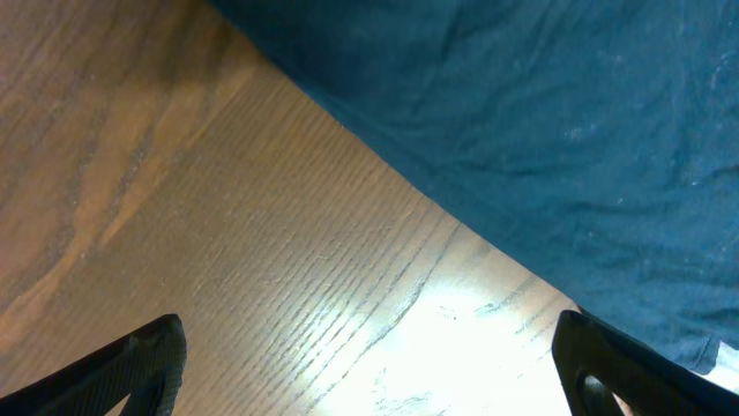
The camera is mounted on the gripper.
The spot at pixel (386, 222) — depth? Roughly 22.8 centimetres.
How long would a straight line from the spot at pixel (122, 36) to the spot at pixel (685, 161) be? Roughly 32.8 centimetres.
Report the depth value at the spot at pixel (122, 36). Roughly 19.6 centimetres.
what depth is the spot at pixel (601, 120) at Roughly 21.4 centimetres.
If you stretched a string from the spot at pixel (680, 259) straight to the spot at pixel (536, 94), how long would it be? Roughly 14.7 centimetres.
Which lies at a shorter distance from the camera: the spot at pixel (647, 301) or the spot at pixel (536, 94)? The spot at pixel (536, 94).
